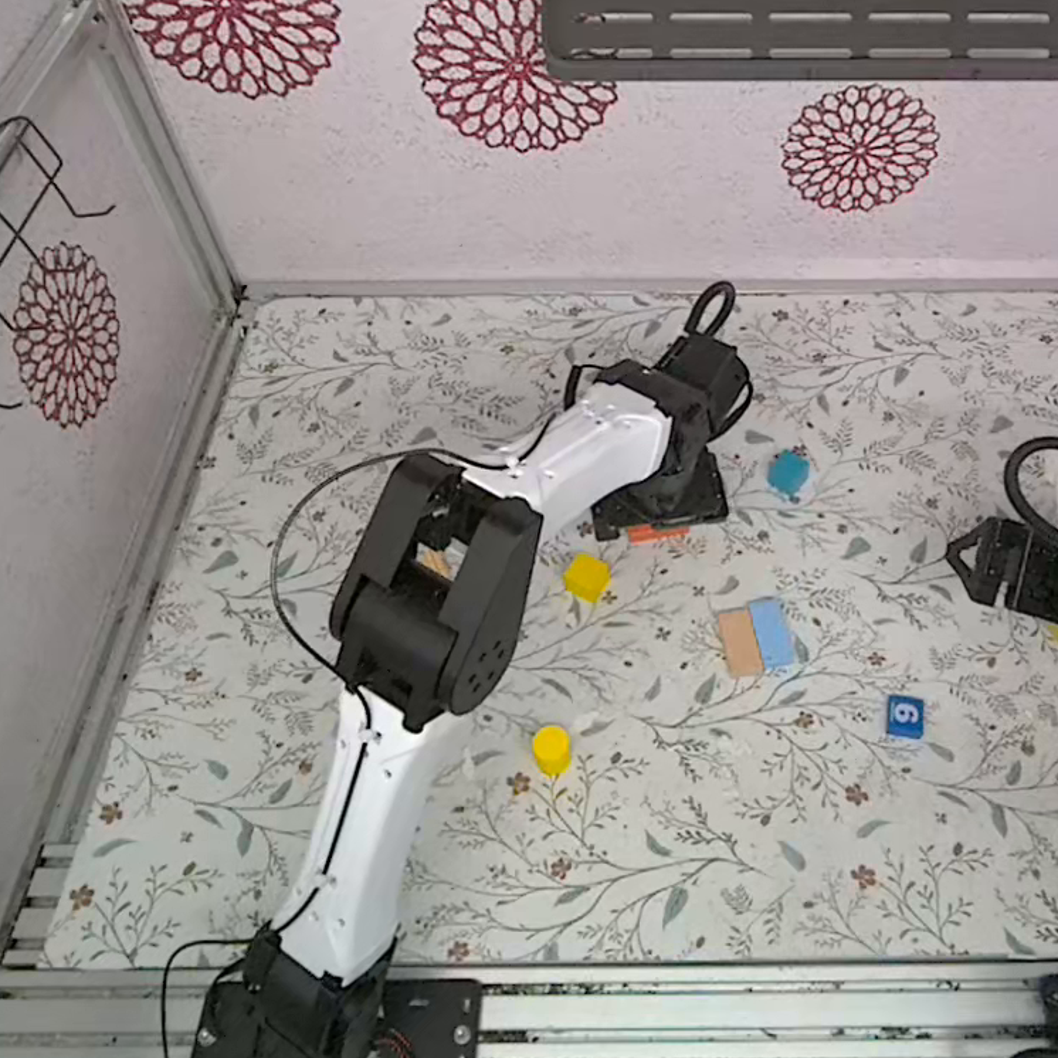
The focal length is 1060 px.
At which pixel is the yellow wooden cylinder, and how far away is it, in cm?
(550, 749), 86.8 cm
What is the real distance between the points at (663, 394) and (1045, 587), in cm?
32.1
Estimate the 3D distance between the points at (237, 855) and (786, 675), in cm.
47.1
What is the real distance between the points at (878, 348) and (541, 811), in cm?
61.1
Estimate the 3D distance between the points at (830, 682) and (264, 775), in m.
0.486
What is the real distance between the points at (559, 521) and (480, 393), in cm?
51.1
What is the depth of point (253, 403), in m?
1.138
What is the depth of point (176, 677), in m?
0.932
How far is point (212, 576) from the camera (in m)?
1.011
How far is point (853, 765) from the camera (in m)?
0.885
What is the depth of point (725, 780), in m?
0.875
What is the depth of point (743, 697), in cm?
92.6
